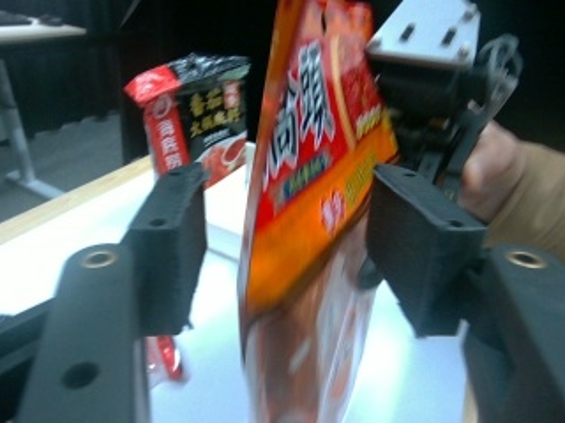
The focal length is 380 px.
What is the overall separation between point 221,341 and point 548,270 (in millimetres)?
325

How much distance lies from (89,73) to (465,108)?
2502 mm

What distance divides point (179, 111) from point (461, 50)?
30.7 centimetres

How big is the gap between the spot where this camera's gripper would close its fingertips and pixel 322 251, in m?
0.035

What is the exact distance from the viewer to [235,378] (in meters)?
0.328

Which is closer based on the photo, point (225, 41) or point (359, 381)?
point (359, 381)

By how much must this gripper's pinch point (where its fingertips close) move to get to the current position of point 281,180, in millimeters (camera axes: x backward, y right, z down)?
(-5, 0, -5)

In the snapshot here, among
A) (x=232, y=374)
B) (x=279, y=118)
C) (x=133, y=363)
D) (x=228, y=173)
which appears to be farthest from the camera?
(x=228, y=173)

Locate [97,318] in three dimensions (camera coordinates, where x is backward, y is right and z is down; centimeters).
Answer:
(-5.9, -2.9, 1.7)

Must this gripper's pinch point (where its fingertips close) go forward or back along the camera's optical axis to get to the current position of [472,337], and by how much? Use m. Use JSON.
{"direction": "back", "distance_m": 0.029}

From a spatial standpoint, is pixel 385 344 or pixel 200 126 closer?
pixel 385 344

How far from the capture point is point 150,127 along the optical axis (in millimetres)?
410

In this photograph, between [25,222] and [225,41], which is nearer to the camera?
[25,222]

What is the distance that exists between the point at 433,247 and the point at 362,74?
109 millimetres

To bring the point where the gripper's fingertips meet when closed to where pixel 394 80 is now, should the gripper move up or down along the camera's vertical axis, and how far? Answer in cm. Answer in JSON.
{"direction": "up", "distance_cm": 7.3}

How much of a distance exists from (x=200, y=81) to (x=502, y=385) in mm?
423

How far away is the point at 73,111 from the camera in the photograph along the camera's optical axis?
2.255m

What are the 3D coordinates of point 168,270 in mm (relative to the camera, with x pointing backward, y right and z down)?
(-82, -25, 13)

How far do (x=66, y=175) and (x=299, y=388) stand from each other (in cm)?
199.1

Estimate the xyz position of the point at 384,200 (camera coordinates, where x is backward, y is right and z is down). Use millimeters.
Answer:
(-104, 27, -3)

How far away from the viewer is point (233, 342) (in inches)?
14.15

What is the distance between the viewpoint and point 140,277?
0.079 m

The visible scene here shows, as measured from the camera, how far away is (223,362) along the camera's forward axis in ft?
1.113

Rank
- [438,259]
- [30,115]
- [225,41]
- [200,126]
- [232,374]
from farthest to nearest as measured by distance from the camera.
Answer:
[30,115] > [225,41] > [200,126] > [232,374] > [438,259]

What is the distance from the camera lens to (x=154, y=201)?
0.091m

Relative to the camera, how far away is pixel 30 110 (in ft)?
6.705

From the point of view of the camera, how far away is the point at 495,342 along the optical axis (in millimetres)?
72
